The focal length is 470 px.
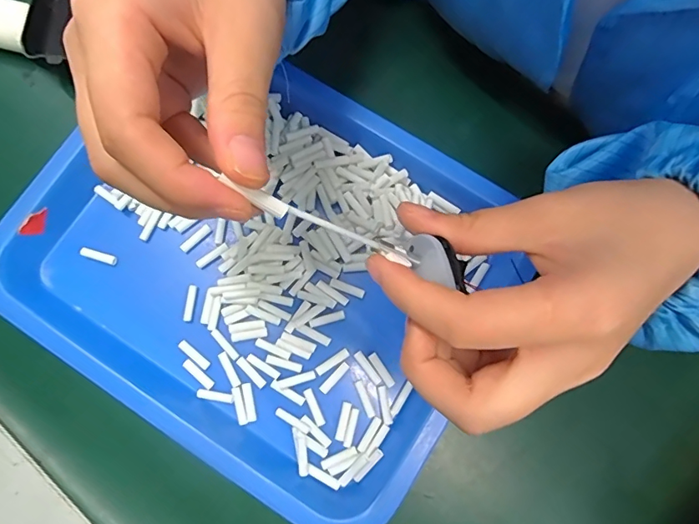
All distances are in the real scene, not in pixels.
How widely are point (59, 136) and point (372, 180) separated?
0.238 meters

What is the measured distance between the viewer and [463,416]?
150 mm

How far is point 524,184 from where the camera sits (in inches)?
12.22

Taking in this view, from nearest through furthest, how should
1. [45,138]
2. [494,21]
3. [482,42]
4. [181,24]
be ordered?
[181,24] < [494,21] < [482,42] < [45,138]

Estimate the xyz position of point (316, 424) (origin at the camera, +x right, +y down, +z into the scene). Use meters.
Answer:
(-0.020, 0.097, 0.275)

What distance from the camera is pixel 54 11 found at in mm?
324

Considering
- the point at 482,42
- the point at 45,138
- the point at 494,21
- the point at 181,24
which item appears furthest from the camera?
the point at 45,138

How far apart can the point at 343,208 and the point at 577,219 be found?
6.30 inches

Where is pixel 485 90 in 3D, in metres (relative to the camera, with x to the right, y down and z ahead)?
(0.092, -0.116, 0.323)

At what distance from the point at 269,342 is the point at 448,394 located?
0.509 ft

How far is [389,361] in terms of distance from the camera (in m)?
0.287

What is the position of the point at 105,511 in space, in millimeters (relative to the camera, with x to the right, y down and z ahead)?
(-142, 145, 264)

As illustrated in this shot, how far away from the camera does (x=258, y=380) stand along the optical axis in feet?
0.919

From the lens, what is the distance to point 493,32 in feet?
0.877

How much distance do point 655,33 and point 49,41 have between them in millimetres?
360

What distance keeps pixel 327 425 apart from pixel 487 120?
225 millimetres

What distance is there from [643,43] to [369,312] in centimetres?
19.0

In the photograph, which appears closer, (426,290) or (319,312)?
(426,290)

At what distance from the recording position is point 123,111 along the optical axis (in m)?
0.126

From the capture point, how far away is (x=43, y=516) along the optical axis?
0.267 metres

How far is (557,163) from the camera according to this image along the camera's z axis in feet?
0.777

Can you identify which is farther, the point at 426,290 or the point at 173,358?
the point at 173,358

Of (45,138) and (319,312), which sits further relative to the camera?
(45,138)
